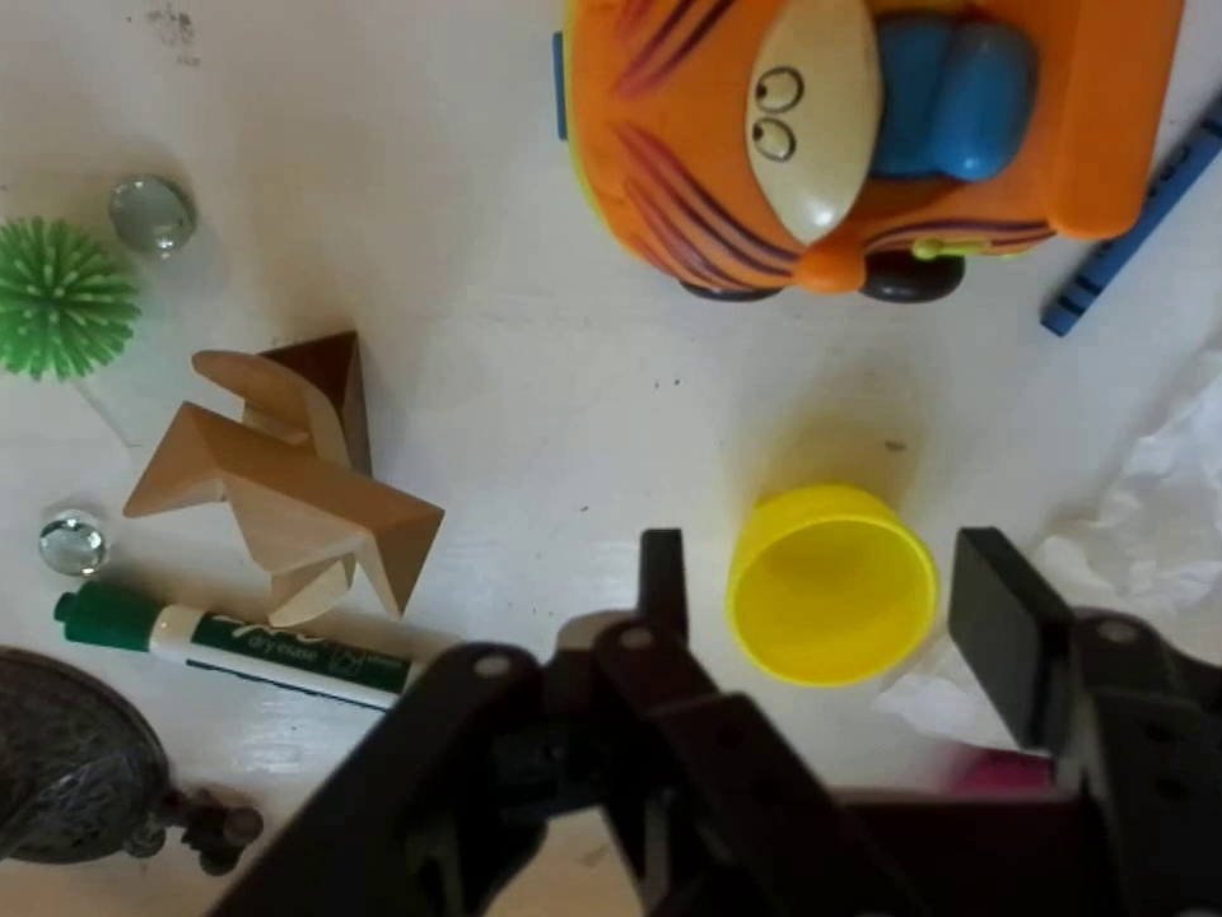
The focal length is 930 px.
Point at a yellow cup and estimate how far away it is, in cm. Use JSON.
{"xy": [834, 597], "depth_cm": 28.6}
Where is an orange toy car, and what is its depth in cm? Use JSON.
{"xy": [854, 116], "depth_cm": 16.9}
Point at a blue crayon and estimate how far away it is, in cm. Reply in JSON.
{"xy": [1174, 184], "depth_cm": 23.8}
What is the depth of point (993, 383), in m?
0.268
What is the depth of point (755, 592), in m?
0.278
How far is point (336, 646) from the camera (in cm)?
29.5
